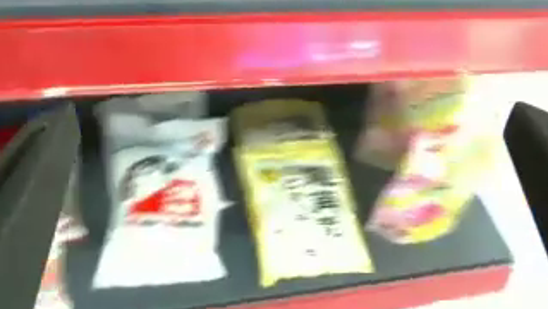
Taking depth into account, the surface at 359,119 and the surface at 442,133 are 267 mm apart.
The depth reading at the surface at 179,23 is 284 mm.
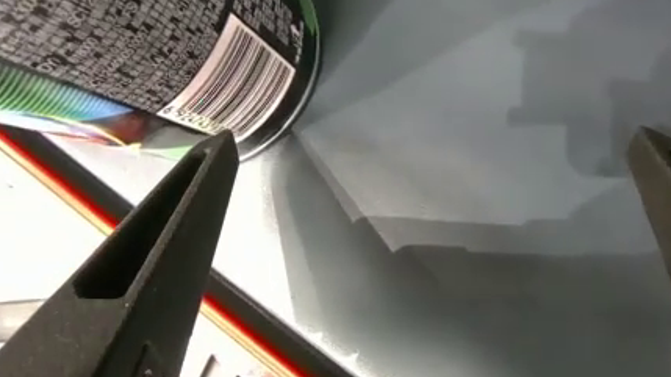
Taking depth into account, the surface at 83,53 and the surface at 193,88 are 25 mm apart.
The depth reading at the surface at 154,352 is 84 mm.
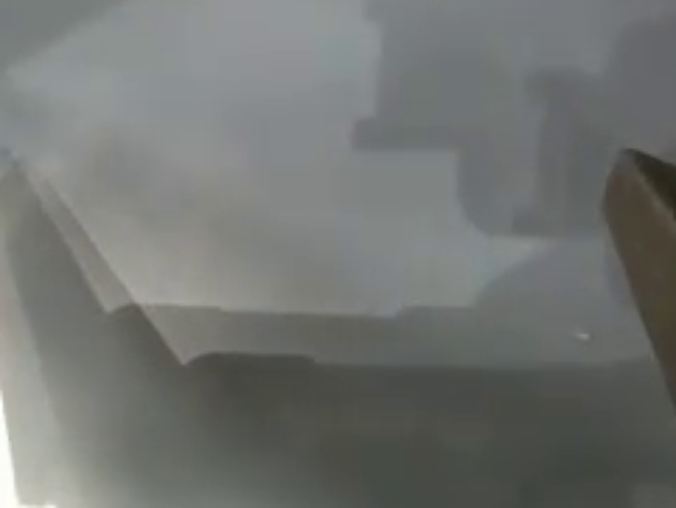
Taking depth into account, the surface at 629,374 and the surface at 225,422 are 58 mm apart.
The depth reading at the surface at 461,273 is 139 mm.
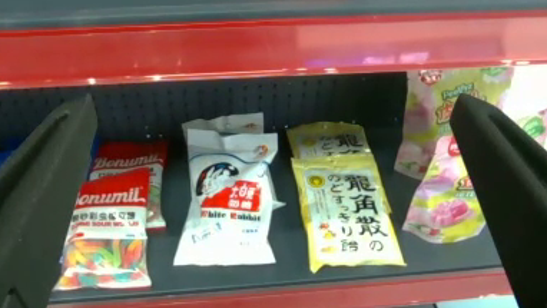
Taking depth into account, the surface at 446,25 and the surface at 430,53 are 23 mm apart.
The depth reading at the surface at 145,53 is 321 mm.
